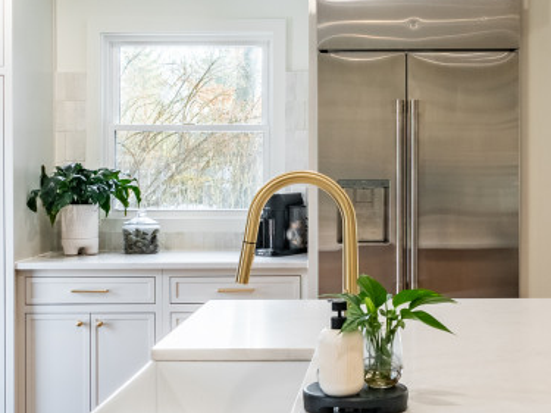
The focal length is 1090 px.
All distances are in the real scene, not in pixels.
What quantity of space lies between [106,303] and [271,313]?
200cm

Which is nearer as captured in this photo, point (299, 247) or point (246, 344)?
point (246, 344)

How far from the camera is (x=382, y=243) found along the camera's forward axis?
470 cm

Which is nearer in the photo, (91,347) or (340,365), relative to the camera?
(340,365)

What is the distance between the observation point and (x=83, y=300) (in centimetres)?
493

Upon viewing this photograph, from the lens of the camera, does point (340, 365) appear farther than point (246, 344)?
No

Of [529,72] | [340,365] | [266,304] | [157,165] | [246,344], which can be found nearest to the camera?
[340,365]

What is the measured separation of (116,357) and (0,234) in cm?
75

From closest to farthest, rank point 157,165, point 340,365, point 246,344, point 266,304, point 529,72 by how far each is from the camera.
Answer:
point 340,365, point 246,344, point 266,304, point 529,72, point 157,165

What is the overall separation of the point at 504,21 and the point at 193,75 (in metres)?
1.67

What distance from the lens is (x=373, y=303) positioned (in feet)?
6.02

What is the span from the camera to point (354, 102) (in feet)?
15.5

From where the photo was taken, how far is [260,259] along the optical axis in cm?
499

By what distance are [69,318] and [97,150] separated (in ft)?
3.21

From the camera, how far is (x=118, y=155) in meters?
5.55

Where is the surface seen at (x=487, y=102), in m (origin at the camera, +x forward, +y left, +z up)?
(4.65, -0.92, 0.45)

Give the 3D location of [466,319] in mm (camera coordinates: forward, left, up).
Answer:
(2876, -512, -303)

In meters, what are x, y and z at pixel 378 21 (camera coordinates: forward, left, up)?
(4.70, -0.45, 0.80)

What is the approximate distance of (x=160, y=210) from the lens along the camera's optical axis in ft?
18.2

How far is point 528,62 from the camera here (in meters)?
4.71

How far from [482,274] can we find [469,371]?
256 cm

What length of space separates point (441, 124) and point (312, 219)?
695mm

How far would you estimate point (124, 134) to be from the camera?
218 inches
